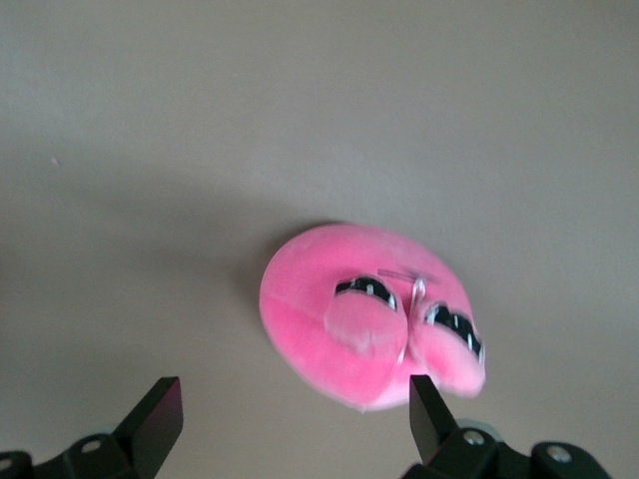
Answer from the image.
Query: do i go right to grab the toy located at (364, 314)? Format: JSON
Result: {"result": true}
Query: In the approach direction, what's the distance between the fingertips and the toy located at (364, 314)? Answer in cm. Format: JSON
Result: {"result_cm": 5.3}
